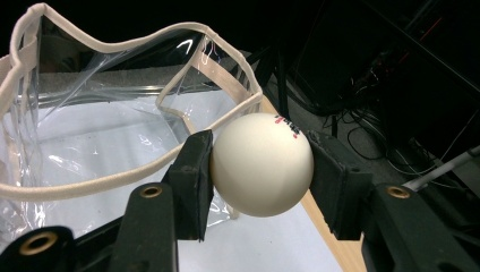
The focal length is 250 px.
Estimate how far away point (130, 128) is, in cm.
40.7
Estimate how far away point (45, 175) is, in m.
0.32
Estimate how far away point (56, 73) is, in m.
0.27
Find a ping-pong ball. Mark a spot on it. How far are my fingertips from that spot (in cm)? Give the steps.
Where the fingertips would meet: pixel (259, 150), depth ≈ 11.2 cm
Ping-pong ball: pixel (262, 155), depth ≈ 8.4 cm
Ahead = object depth - fingertip depth = 8.4 - 11.2 = -2.8 cm
Right of the fingertips ≈ -0.1 cm
Down from the fingertips ≈ 0.0 cm
Distance = sqrt(ahead^2 + right^2 + down^2) = sqrt((-2.8)^2 + (-0.1)^2 + 0.0^2) = 2.8 cm
